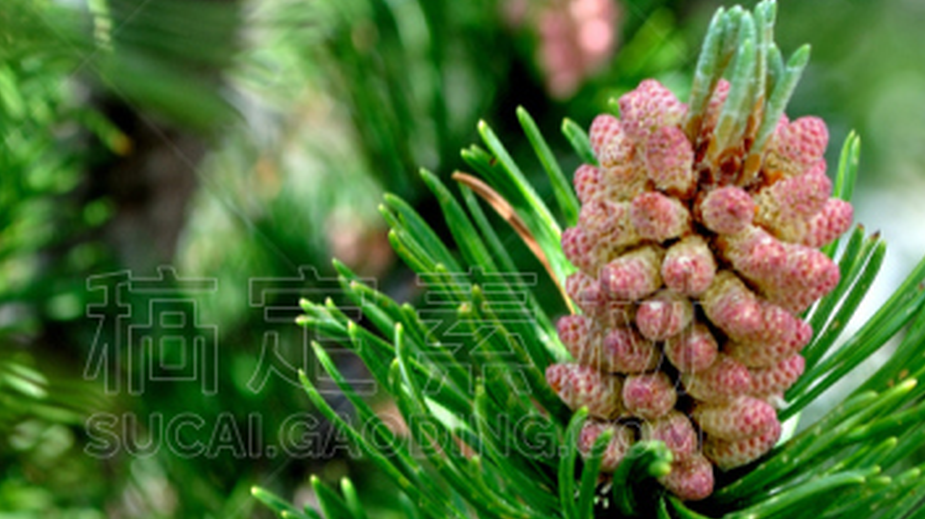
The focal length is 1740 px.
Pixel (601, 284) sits 16.7 cm from the camera.
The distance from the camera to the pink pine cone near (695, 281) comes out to 16.6 cm.
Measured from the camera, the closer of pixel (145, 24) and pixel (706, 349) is pixel (706, 349).
